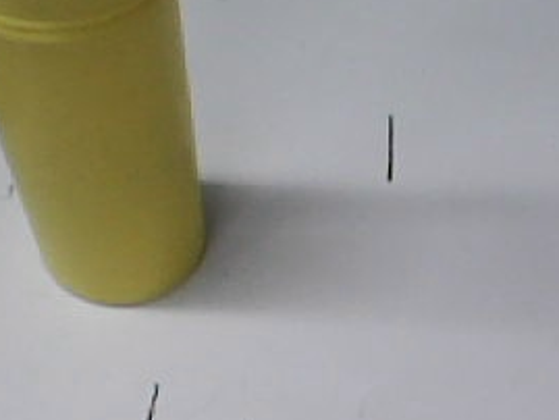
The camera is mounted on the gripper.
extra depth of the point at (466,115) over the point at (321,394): 8 cm.
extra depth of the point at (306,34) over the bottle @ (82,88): 19 cm.
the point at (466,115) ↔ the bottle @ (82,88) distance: 21 cm.
